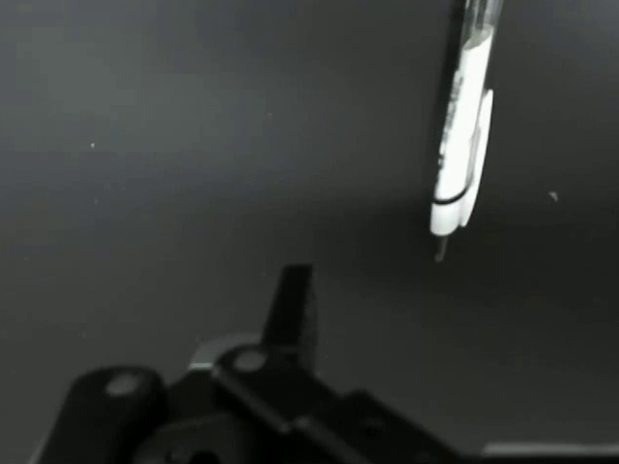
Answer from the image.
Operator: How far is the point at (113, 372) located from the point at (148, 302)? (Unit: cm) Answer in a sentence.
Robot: The real-world distance between the point at (113, 372) and the point at (148, 302) is approximately 13.6 cm.
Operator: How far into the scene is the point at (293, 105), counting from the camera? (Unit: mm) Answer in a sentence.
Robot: The point at (293, 105) appears at a camera distance of 220 mm.
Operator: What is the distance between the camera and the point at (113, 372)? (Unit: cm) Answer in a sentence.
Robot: Looking through the camera, the point at (113, 372) is about 11.2 cm away.
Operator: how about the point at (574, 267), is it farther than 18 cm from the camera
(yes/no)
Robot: Yes.
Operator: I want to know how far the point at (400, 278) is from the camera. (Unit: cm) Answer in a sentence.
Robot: Seen from the camera, the point at (400, 278) lies at a depth of 24.1 cm.
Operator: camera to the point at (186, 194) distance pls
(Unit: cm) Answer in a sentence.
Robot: The estimated depth of the point at (186, 194) from the camera is 23.1 cm.
